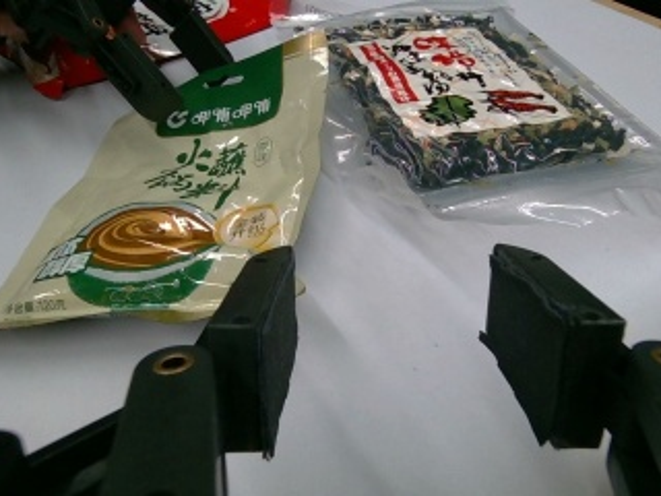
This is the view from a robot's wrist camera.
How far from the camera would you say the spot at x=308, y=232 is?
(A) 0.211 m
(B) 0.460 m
A
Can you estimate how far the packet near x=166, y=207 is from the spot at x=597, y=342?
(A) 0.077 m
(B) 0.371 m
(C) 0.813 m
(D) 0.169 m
D
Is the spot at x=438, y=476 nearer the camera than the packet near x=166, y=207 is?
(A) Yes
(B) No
A
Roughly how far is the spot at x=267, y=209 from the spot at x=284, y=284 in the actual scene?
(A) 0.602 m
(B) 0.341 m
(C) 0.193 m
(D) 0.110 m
D
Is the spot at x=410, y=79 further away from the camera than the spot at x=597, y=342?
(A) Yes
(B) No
A
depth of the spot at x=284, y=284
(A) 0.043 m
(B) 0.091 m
B
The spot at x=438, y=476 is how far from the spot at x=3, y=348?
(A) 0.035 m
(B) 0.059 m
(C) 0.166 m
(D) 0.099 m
C
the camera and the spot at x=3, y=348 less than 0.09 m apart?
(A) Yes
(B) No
B
